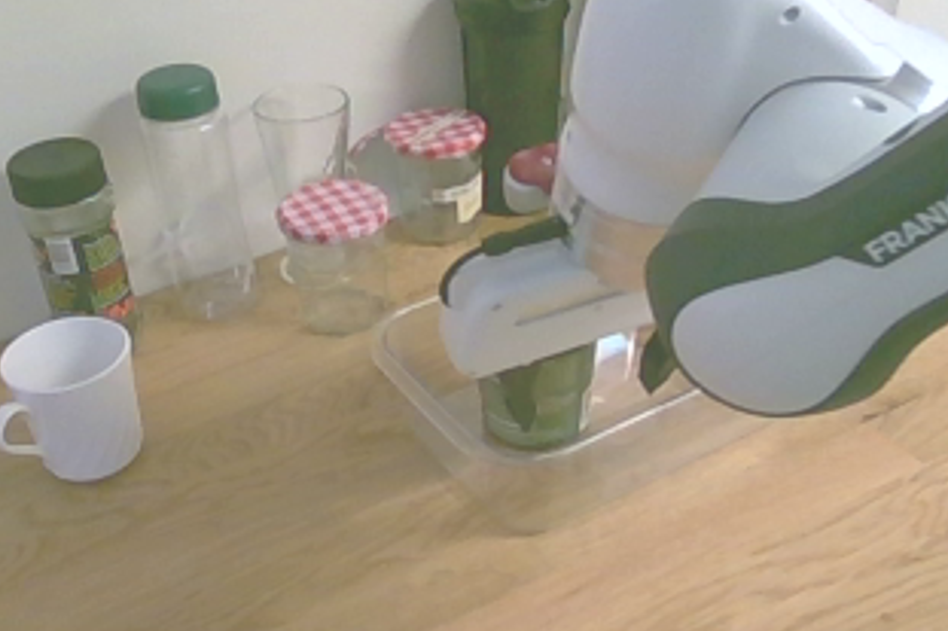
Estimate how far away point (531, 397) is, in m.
0.706
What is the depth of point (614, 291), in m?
0.633
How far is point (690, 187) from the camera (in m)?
0.536
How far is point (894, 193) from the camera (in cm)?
37.9
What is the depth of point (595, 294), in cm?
62.9
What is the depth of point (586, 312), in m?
0.636
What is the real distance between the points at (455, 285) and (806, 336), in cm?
21.3
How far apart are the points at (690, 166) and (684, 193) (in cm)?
2.1
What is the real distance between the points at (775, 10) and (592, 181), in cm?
11.8
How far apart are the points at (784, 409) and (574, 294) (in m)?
0.183
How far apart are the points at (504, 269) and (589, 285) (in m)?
0.049
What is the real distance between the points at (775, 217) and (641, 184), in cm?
12.3
